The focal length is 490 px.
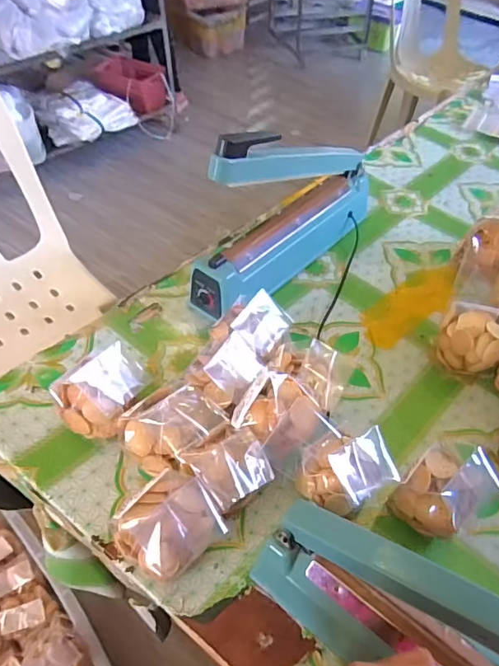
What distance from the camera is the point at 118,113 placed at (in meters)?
2.244

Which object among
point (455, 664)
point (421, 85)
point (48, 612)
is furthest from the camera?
point (421, 85)

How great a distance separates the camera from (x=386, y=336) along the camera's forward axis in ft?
2.423

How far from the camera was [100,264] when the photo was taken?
1.755m

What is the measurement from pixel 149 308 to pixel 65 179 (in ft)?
5.328

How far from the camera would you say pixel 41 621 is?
0.894 meters

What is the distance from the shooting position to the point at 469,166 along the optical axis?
1.111 m

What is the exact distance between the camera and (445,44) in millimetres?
2090

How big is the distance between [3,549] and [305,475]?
78.9cm

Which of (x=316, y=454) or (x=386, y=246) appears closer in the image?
(x=316, y=454)

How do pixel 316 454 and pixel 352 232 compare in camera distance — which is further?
pixel 352 232

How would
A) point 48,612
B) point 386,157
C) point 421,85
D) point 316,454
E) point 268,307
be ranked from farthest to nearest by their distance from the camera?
1. point 421,85
2. point 386,157
3. point 48,612
4. point 268,307
5. point 316,454

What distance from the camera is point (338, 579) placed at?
40.4cm

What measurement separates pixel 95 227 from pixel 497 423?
5.324 ft

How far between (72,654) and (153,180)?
1934mm

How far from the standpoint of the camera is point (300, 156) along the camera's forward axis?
75.9 cm

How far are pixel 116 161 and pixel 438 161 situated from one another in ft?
5.259

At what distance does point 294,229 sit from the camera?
809mm

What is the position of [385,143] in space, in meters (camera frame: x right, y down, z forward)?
(0.317, -0.412, 1.160)

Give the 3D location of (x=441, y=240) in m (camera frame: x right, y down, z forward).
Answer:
(0.365, -0.164, 0.918)

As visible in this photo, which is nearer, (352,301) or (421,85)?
(352,301)

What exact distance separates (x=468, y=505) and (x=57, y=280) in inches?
39.00

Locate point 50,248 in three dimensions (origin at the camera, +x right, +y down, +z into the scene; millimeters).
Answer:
(-442, -173, 1216)
